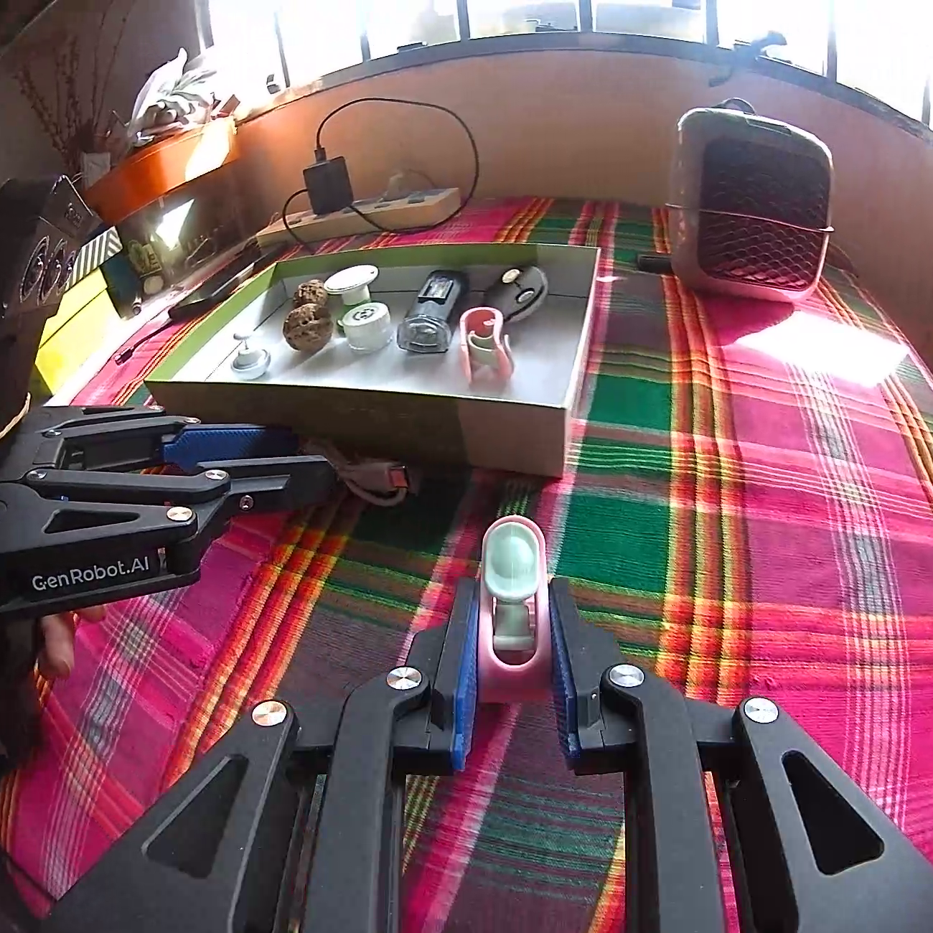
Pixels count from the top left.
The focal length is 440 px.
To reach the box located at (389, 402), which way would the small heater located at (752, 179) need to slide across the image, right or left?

Left

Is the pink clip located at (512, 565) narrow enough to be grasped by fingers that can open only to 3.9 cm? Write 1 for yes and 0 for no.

1

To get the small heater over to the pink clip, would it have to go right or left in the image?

Left

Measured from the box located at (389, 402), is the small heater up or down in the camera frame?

Up

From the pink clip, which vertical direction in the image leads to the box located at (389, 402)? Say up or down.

Up

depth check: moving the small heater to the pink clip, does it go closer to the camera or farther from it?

Closer

